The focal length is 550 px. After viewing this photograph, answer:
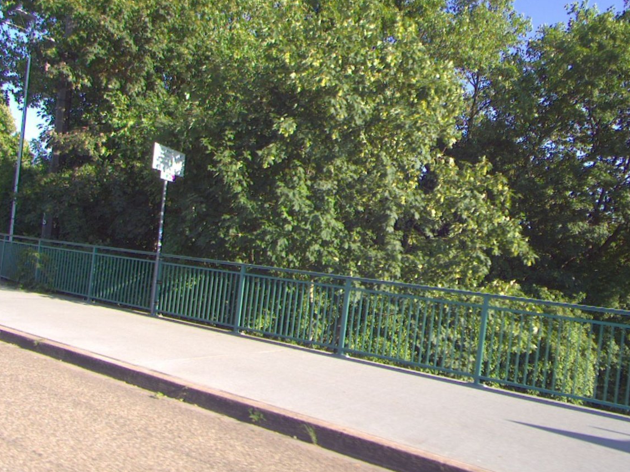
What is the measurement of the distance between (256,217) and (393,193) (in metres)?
2.69

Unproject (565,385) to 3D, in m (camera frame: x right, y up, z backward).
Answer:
(8.22, -4.68, -17.08)

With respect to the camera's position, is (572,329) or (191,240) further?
(572,329)

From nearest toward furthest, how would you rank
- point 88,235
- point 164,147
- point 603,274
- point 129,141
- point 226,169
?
point 226,169, point 164,147, point 129,141, point 88,235, point 603,274

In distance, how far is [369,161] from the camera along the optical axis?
1318 centimetres

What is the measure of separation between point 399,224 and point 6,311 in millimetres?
7792

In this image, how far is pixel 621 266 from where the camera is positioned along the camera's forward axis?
24.4 metres

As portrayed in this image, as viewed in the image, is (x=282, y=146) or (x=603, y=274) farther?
(x=603, y=274)

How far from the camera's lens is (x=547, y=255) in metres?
22.6

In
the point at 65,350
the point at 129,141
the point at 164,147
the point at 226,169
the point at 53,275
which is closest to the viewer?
the point at 65,350

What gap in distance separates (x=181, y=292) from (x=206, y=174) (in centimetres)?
279

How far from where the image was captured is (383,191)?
34.2 feet

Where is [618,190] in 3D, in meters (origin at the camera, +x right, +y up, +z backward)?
(13.40, 1.95, -23.54)

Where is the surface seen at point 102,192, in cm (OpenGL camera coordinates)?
(-634, 123, -1714)

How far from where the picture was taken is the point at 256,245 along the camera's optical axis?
1087 centimetres

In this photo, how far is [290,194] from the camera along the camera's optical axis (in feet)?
34.4

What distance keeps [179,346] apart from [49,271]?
783 centimetres

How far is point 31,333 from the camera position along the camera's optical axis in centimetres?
837

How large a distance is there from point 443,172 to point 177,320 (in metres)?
6.42

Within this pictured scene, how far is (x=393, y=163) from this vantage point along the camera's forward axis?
12.0 meters

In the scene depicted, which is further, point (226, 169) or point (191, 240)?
point (191, 240)

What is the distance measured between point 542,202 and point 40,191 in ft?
63.3

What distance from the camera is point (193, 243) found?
43.7 ft
